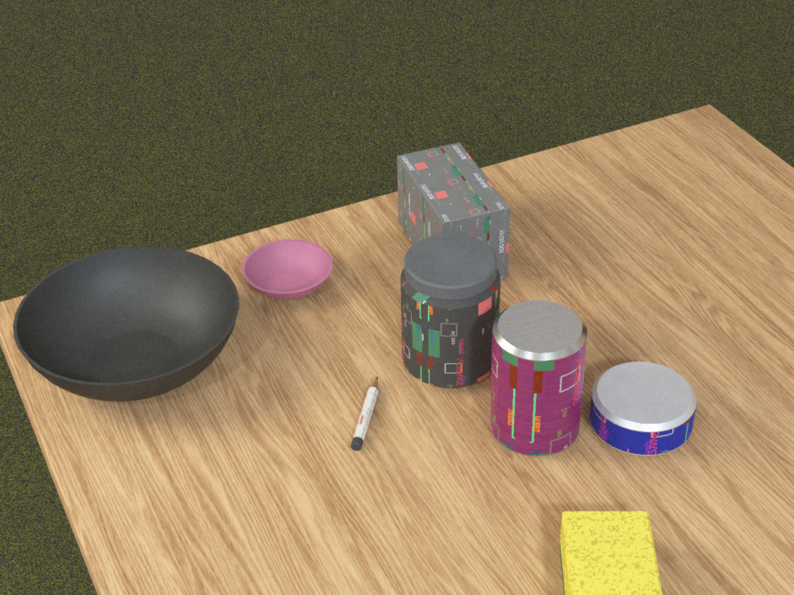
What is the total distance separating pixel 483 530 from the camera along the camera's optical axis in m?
1.070

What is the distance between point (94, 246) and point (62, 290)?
132.3 cm

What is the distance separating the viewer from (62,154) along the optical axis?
2807 mm

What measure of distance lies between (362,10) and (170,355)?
2.182 m

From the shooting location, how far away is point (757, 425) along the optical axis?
3.792ft

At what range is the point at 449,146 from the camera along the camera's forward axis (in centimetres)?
136.1

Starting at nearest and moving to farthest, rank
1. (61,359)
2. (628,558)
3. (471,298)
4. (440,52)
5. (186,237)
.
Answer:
(628,558)
(471,298)
(61,359)
(186,237)
(440,52)

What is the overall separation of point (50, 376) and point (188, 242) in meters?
1.427

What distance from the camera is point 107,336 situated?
49.57 inches

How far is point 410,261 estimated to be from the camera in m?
1.159

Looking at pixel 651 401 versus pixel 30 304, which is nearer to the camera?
pixel 651 401

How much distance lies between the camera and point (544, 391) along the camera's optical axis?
1.084 m

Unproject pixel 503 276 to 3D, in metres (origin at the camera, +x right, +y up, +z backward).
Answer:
(0.101, 0.020, -1.321)

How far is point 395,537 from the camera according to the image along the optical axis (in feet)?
3.499

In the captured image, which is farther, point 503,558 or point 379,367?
point 379,367

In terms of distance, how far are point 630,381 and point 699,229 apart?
0.288 meters

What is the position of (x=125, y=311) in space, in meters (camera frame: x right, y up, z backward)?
(-0.249, -0.013, -1.276)

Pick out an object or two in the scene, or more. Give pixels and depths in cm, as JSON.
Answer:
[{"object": "can", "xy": [537, 377], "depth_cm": 107.5}]
